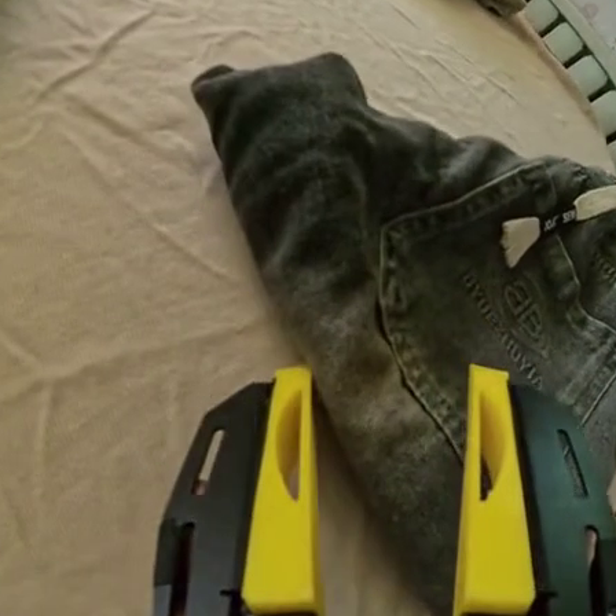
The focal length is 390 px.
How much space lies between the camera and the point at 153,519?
0.15m

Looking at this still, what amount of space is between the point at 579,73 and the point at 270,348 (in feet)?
4.80

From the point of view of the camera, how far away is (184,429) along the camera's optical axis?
0.17 metres

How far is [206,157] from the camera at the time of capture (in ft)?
0.76

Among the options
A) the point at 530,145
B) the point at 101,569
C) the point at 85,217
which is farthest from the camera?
the point at 530,145

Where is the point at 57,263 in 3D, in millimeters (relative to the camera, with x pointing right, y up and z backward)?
(-126, 26, -178)

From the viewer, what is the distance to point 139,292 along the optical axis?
19.0cm

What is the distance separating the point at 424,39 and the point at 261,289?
421 millimetres

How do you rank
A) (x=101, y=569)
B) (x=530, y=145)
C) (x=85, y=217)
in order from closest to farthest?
1. (x=101, y=569)
2. (x=85, y=217)
3. (x=530, y=145)

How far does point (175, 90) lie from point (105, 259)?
5.18 inches

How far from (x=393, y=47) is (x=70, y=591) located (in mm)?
517

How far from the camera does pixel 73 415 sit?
0.518 feet

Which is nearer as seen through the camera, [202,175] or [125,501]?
[125,501]

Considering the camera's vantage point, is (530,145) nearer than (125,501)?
No

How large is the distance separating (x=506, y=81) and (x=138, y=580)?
696mm

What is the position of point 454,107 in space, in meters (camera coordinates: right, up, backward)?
(0.150, 0.228, -0.387)

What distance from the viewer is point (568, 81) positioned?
0.66 metres

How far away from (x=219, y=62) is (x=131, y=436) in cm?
26.0

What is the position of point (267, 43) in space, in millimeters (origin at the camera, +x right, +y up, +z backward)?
(-44, 224, -296)

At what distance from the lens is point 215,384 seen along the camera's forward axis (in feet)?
0.62

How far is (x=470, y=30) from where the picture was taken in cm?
51.1

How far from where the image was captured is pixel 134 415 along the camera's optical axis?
16.8 centimetres

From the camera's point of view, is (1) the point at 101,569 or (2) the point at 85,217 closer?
(1) the point at 101,569
